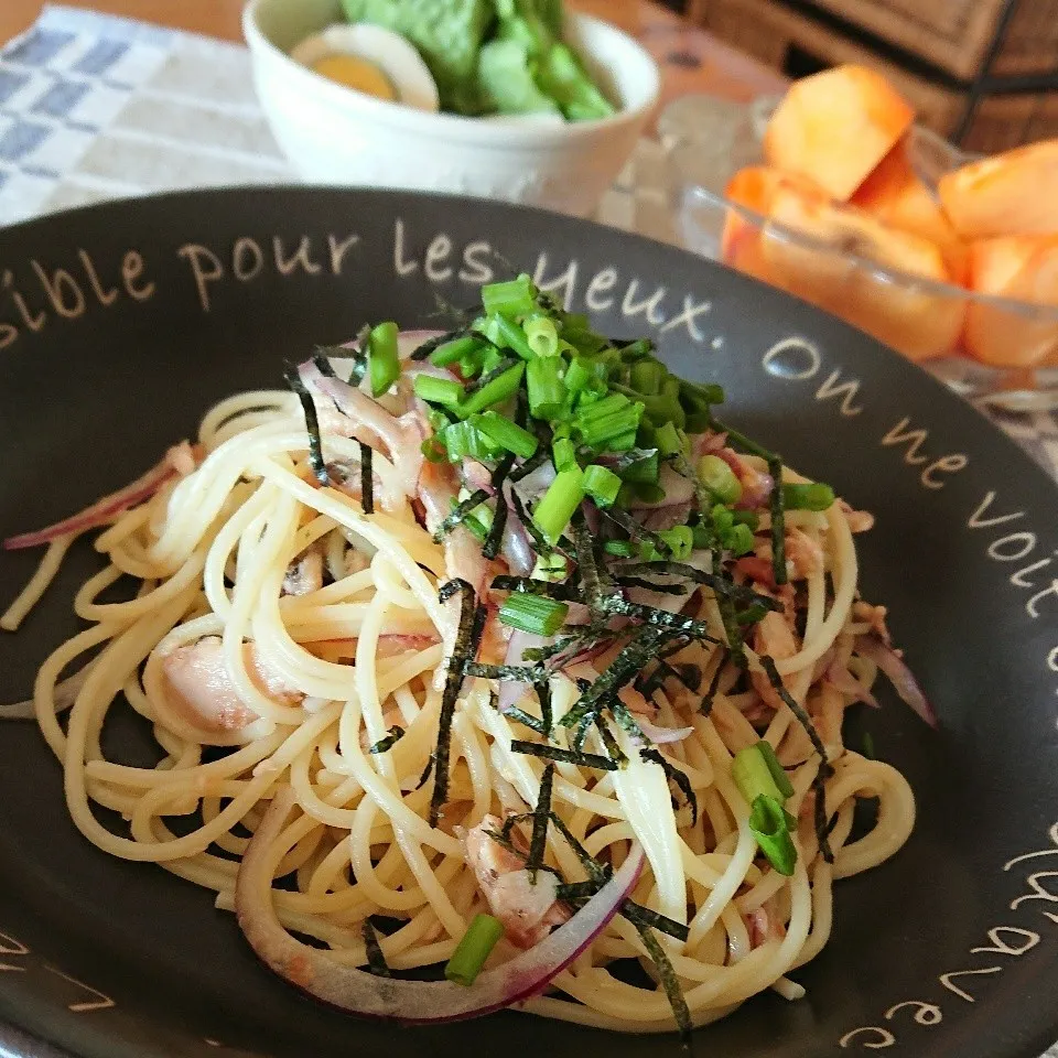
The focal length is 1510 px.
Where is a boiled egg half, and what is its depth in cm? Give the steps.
Location: (370, 64)
Endpoints: (303, 40), (436, 88)
Size in pixels = √((436 − 303)² + (88 − 40)²) = 141 px
True size ≈ 3.9 cm
Depth = focal length × true size / size in pixels = 1510 × 3.9 / 141 = 41.8 cm
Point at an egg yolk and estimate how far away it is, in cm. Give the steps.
Location: (356, 75)
Endpoints: (317, 60), (396, 92)
Size in pixels = √((396 − 317)² + (92 − 60)²) = 85 px
True size ≈ 2.3 cm
Depth = focal length × true size / size in pixels = 1510 × 2.3 / 85 = 40.9 cm
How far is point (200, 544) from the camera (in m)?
0.346
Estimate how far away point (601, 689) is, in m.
0.300
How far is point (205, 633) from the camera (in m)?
0.334
